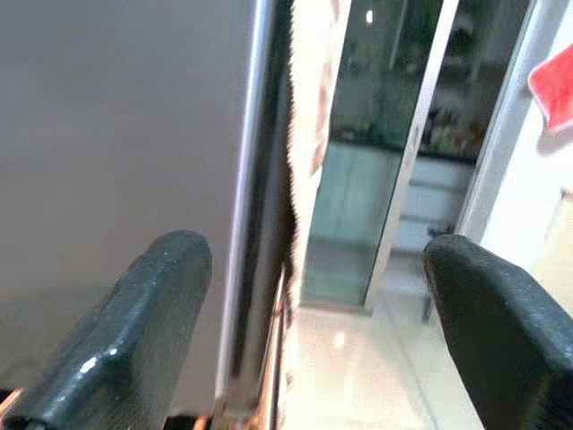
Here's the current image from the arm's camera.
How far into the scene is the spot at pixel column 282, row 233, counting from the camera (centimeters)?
27.7
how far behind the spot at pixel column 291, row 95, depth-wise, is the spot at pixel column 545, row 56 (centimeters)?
91.9
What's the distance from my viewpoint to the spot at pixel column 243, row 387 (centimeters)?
34.7
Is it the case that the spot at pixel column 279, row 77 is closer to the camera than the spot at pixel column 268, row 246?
Yes.
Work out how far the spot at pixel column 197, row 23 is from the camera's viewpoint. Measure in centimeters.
22.2
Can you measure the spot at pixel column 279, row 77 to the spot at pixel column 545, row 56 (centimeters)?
130.1
